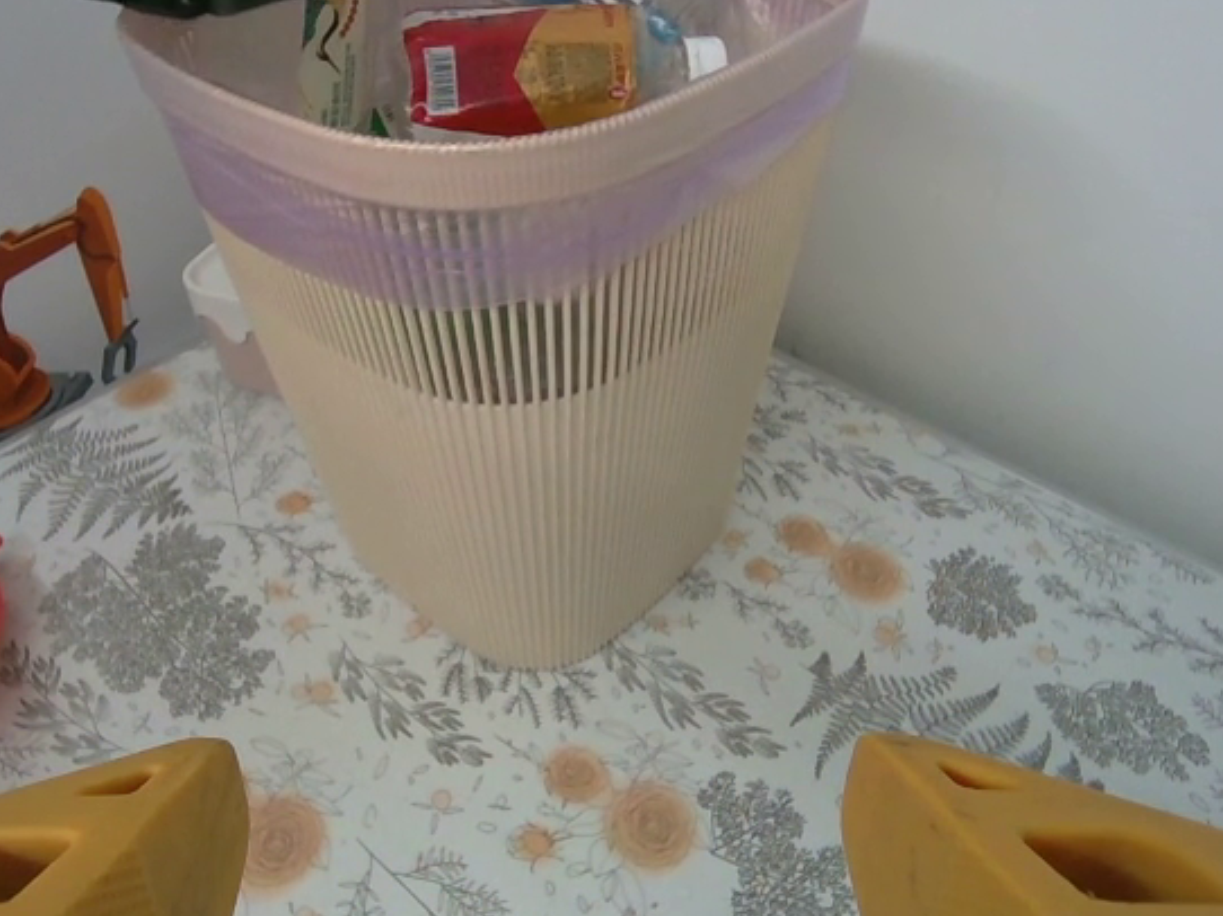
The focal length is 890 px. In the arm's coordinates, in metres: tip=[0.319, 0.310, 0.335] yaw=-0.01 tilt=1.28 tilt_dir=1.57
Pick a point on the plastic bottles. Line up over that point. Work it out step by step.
Plastic bottles: pixel (538, 66)
Going straight down, the gripper lands: below the image
Offset right in the image ≈ -0.002 m
Offset up in the image ≈ 0.301 m
Image right, in the arm's axes = (cos(yaw), sin(yaw)) = (cos(-0.01), sin(-0.01)) = (1.000, -0.010)
Image up, in the arm's axes = (-sin(yaw), cos(yaw)) = (0.010, 1.000)
Move = offset right × image right + offset up × image up = -0.002 × (1.000, -0.010) + 0.301 × (0.010, 1.000) = (0.001, 0.301) m
Target = tip + move = (0.319, 0.310) + (0.001, 0.301) = (0.320, 0.611) m
Length of the move = √(0.001² + 0.301²) = 0.301 m
Lined up before the move (within 0.02 m)? 0.301 ≥ 0.02, so no
